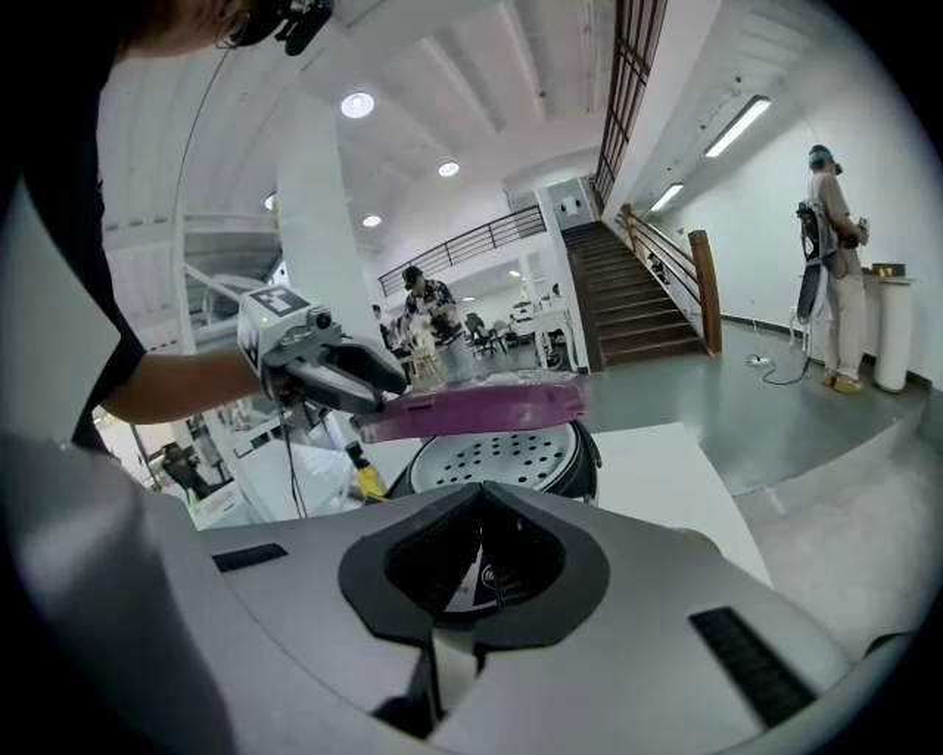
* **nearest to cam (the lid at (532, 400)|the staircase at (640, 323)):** the lid
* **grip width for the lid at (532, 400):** 3.8 centimetres
